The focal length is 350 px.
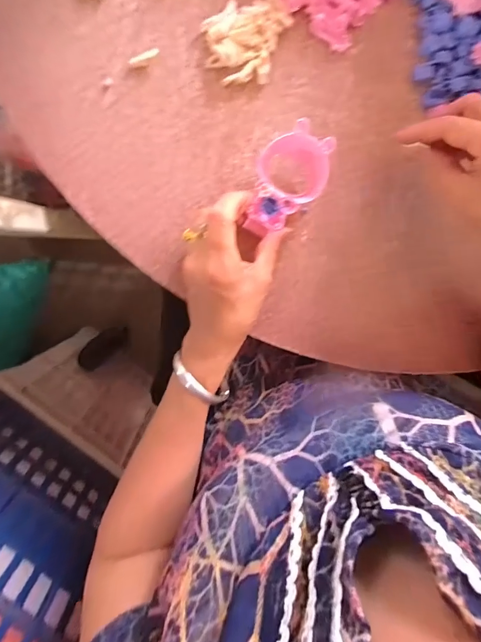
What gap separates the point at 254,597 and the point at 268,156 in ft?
0.954

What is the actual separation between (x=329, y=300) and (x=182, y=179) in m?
0.183

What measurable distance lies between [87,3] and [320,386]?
407 mm

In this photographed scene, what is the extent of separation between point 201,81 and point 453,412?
0.355m

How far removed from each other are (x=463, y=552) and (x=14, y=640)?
0.513 metres

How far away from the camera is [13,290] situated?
98.6 centimetres

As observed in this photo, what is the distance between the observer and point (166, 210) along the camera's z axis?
317 mm

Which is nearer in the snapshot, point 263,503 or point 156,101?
point 263,503

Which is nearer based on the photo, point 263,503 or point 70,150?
point 263,503

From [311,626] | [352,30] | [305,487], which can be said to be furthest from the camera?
[352,30]

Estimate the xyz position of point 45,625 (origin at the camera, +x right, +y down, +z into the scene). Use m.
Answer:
(-0.220, 0.338, 0.503)

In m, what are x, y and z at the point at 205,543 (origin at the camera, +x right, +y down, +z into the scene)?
(-0.019, 0.134, 0.256)

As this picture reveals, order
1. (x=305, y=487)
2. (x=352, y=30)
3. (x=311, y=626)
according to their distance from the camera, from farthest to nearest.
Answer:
(x=352, y=30)
(x=305, y=487)
(x=311, y=626)

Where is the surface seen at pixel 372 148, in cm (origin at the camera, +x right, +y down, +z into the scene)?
(13.3, -17.4, 31.1)

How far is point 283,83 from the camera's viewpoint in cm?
28.8

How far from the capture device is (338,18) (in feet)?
0.877

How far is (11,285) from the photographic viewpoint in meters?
0.987

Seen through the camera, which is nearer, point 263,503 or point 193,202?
point 263,503

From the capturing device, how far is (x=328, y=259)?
334 millimetres

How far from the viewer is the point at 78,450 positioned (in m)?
0.725

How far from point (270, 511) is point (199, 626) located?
6.3cm

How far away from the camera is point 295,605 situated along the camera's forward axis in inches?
8.27

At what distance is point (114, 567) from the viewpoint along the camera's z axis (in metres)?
0.350
